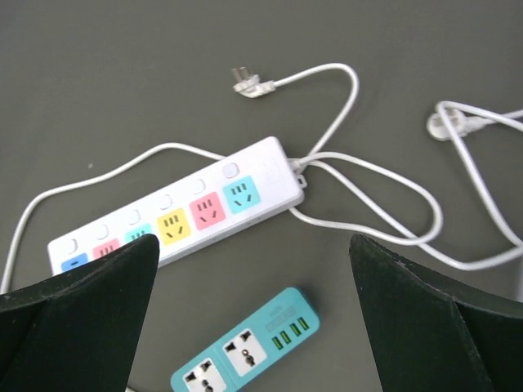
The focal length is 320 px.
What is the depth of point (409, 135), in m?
0.368
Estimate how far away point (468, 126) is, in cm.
34.4
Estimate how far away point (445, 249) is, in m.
0.332
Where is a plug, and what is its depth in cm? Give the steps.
Position in the image: (249, 86)
Opposite edges: (233, 76), (267, 93)
Size in pixels = √((267 - 233)² + (93 - 76)²) = 38 px
Actual size ≈ 4.8 cm
Distance = focal length × actual size / size in pixels = 320 × 4.8 / 38 = 40.4 cm
